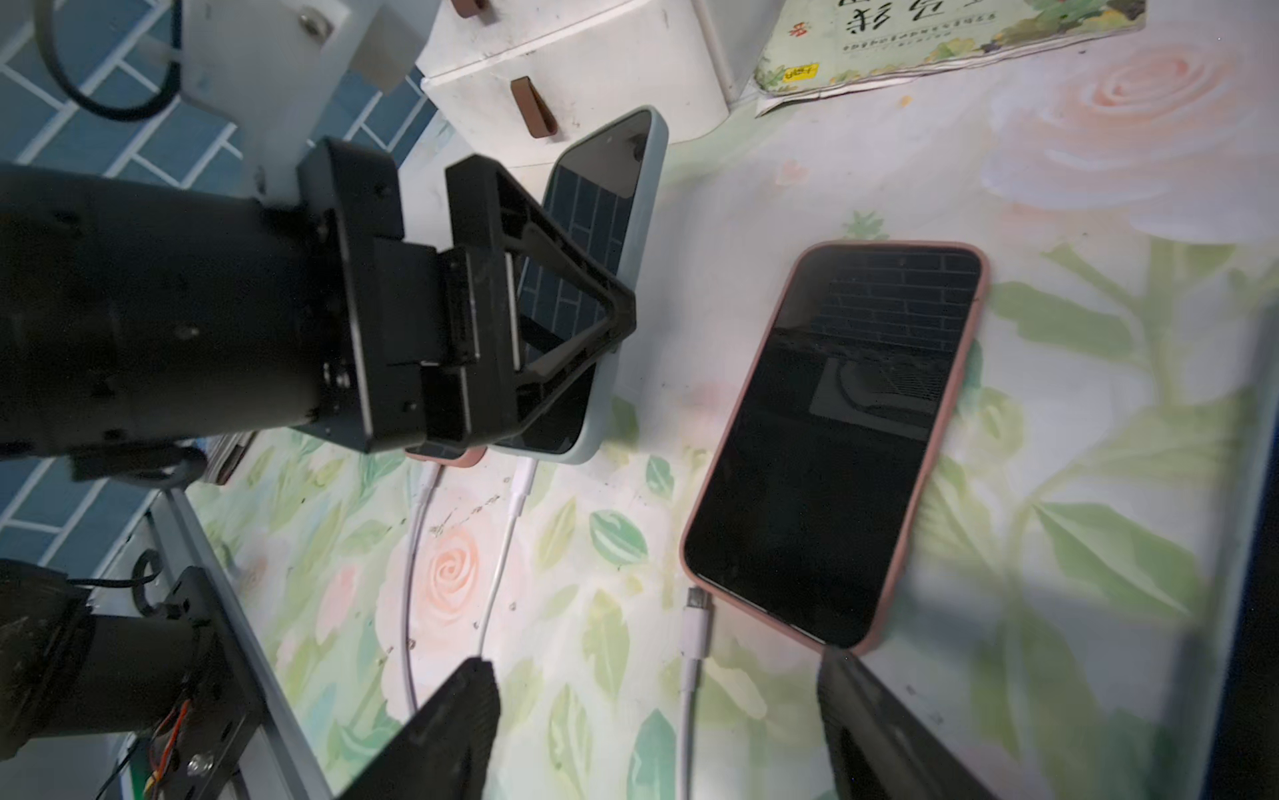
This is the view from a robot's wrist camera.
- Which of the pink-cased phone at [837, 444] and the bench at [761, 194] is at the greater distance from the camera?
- The bench is farther.
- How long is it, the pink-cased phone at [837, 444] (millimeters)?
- Roughly 150 mm at its longest.
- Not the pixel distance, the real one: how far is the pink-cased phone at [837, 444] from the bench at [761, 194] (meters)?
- They're about 0.148 m apart.
